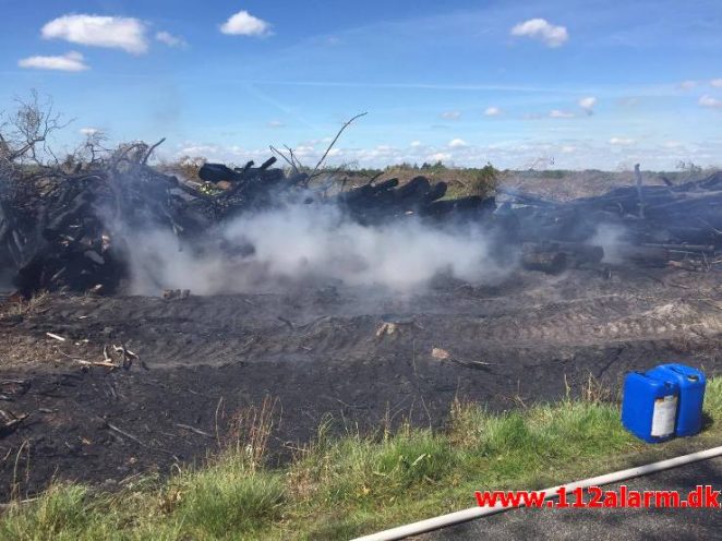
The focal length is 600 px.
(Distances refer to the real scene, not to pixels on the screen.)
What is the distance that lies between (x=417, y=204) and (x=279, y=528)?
10.3 meters

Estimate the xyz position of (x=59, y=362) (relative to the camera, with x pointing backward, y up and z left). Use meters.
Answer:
(-7.00, -1.07, 3.51)

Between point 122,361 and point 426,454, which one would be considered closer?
point 426,454

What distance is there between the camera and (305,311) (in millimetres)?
9727

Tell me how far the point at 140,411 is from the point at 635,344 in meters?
6.49

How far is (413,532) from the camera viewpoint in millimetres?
3688

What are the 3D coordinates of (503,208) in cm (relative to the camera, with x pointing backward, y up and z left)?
(-1549, 159, -367)

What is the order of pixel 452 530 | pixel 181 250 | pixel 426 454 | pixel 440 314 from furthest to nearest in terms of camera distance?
pixel 181 250 → pixel 440 314 → pixel 426 454 → pixel 452 530

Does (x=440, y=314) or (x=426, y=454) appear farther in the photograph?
(x=440, y=314)

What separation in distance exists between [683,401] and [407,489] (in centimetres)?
241

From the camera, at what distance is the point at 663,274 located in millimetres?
12297

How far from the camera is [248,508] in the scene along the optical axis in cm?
392

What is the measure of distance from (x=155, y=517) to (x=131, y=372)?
330 centimetres

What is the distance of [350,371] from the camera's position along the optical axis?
7.20m

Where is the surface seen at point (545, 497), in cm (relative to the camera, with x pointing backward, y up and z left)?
(-406, -154, -125)

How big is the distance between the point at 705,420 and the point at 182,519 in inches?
174

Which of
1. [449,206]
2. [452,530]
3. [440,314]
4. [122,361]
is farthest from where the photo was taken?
[449,206]

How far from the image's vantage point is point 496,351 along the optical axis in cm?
792

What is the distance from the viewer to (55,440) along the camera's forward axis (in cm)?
539

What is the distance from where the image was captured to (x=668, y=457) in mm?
4629

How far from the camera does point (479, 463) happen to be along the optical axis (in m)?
4.71

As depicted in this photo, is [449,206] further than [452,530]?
Yes

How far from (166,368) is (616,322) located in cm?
659
